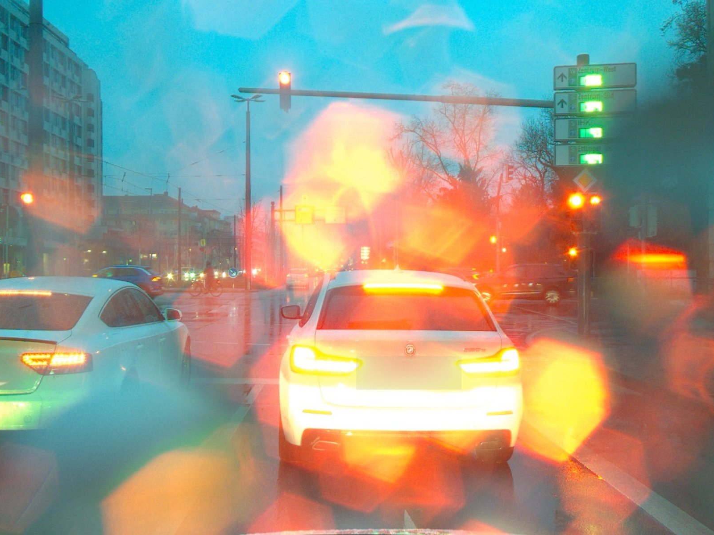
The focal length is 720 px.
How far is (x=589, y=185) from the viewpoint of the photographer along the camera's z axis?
648 inches

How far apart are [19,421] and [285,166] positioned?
6471 centimetres

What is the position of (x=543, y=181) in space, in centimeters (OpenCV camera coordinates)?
(431, -189, 1664)

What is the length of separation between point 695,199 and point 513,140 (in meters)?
4.11

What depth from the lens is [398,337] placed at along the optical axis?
191 inches

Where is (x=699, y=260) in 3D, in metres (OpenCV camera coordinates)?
(7.53, -0.16, 15.83)

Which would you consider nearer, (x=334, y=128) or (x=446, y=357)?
(x=446, y=357)

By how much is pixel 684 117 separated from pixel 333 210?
54.4 meters

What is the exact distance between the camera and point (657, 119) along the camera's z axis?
15.9 meters

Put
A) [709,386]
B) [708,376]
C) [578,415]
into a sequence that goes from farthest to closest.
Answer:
1. [708,376]
2. [709,386]
3. [578,415]

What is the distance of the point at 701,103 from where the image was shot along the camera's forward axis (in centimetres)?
1555

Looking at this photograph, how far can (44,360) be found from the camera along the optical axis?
16.7 feet

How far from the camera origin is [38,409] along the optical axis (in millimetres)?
4966

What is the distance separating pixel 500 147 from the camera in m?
16.7

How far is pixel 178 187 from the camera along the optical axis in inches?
1883

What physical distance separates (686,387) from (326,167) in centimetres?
6128

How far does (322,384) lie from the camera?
16.0ft

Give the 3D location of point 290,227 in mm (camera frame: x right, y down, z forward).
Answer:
(-6426, -3657, 69187)

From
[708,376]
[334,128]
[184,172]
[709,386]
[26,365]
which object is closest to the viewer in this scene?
[26,365]

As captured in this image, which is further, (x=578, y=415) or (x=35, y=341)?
(x=35, y=341)

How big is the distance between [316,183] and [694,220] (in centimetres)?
5480

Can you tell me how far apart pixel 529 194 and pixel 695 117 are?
384 centimetres
